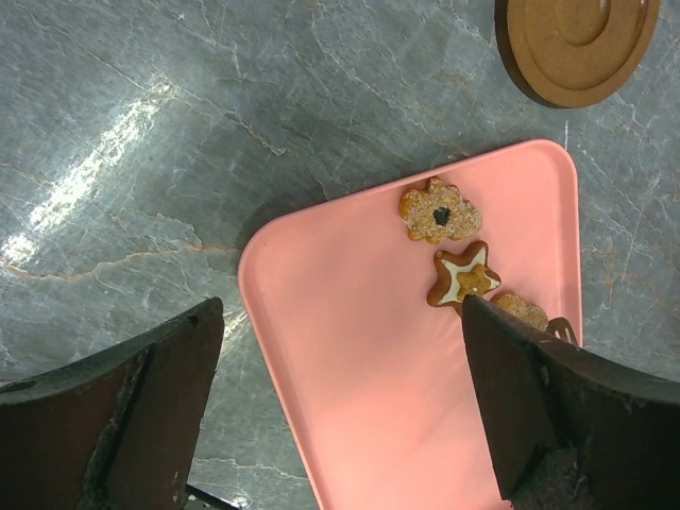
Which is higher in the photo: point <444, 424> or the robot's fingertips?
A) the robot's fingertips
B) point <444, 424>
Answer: A
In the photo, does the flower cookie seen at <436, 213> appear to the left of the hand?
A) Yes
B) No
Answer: B
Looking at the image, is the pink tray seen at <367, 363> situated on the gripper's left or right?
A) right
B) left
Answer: A
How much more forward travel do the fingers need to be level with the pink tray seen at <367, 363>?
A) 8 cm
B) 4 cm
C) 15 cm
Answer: B
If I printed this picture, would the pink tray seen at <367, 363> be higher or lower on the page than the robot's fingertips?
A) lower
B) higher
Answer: A
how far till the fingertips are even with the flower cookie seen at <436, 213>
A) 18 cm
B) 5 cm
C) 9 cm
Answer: C
